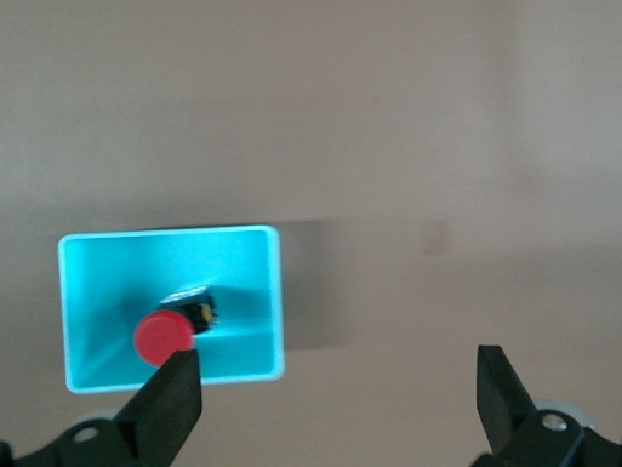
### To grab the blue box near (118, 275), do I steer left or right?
Left.

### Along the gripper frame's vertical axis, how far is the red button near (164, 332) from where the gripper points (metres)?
0.053m down.

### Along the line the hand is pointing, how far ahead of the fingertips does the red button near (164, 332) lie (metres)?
Approx. 0.146m.

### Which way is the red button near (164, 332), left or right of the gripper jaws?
Left.

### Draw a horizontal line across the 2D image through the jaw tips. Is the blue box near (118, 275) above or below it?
Above.

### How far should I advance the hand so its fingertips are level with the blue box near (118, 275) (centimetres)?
Approx. 21.6cm.

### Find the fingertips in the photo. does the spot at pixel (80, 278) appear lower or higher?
Higher.

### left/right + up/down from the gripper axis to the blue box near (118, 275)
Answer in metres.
0.197m left; 0.035m down.

